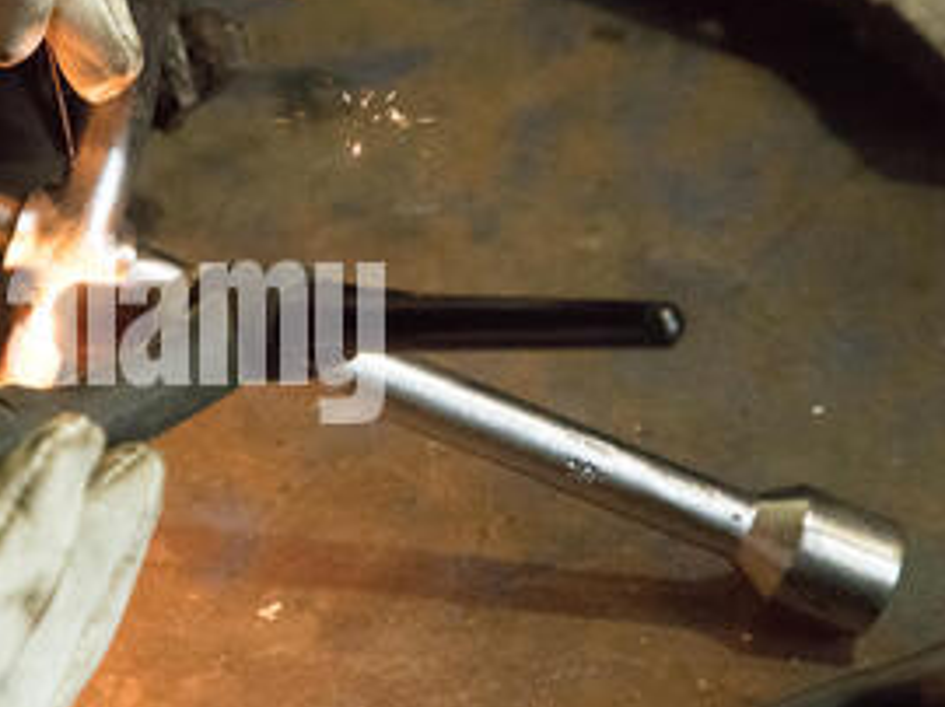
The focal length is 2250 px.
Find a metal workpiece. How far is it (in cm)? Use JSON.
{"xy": [659, 495], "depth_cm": 56.7}
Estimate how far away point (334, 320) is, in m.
0.506
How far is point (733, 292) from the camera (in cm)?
64.3
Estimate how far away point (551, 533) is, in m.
0.602
